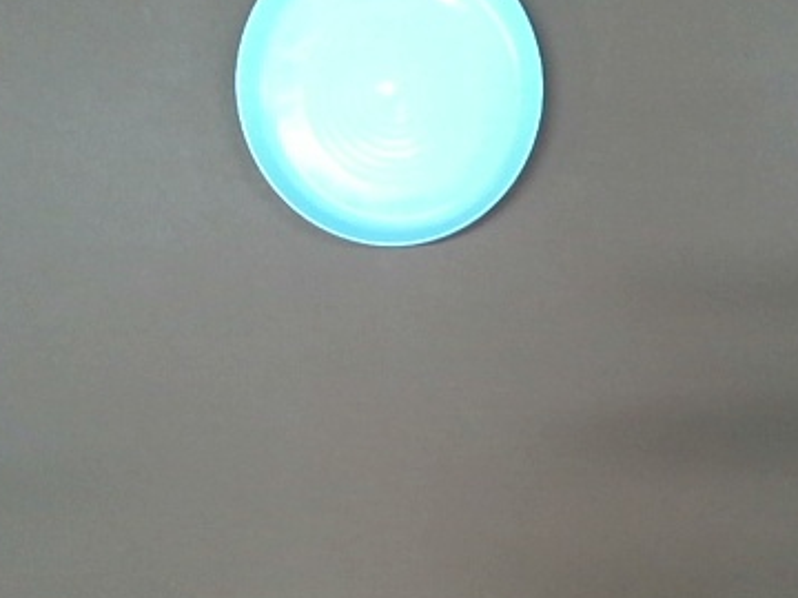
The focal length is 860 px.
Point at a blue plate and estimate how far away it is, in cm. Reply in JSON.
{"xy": [389, 56], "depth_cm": 52.4}
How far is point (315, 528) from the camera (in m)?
0.591
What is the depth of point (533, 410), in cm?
57.2
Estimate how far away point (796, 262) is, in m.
0.549
